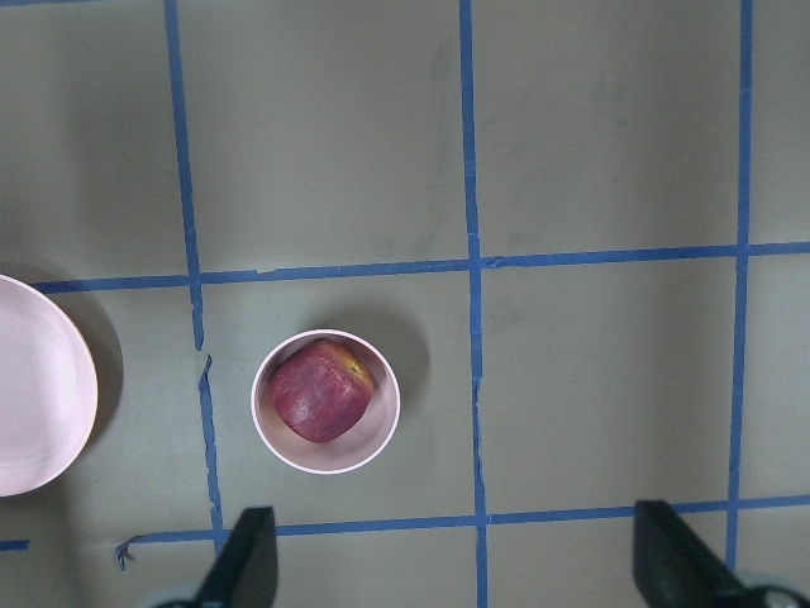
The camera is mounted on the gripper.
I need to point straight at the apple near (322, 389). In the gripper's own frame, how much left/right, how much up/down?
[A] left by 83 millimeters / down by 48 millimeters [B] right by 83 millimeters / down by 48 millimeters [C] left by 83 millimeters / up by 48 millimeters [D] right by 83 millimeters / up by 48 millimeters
A
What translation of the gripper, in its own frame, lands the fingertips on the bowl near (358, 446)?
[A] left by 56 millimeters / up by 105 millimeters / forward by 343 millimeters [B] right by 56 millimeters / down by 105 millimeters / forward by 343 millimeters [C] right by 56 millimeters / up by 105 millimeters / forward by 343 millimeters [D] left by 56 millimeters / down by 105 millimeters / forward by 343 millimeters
D
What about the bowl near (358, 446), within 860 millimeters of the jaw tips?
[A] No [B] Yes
B
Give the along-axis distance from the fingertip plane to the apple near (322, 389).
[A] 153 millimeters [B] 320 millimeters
B
